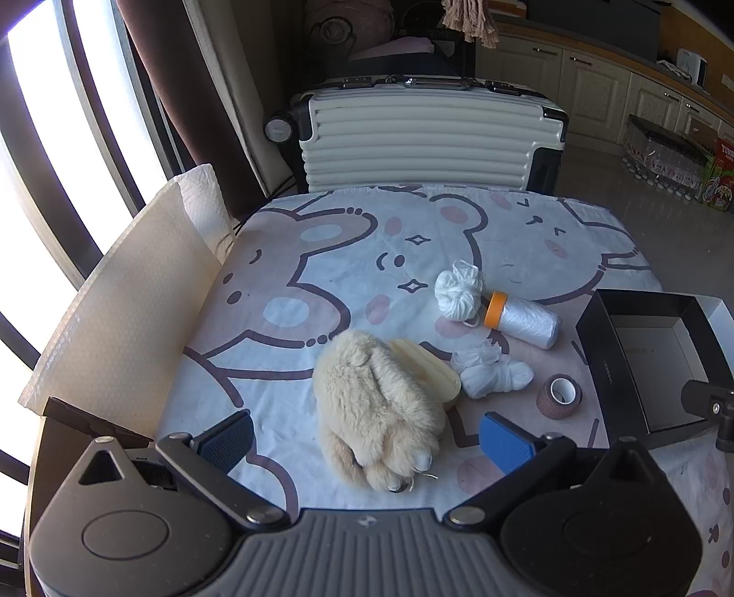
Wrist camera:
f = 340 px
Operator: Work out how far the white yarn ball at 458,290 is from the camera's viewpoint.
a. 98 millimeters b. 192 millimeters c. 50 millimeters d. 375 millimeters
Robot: d.
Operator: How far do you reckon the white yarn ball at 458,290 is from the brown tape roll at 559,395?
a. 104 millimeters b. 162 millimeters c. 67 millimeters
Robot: b.
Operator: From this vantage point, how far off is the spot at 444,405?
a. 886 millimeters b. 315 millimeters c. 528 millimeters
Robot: b.
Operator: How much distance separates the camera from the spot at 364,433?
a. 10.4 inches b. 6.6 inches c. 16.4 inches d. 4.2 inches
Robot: a.
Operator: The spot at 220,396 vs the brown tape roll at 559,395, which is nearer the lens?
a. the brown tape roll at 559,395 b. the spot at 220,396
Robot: a.
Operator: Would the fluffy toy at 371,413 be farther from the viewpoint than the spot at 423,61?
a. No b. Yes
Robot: a.
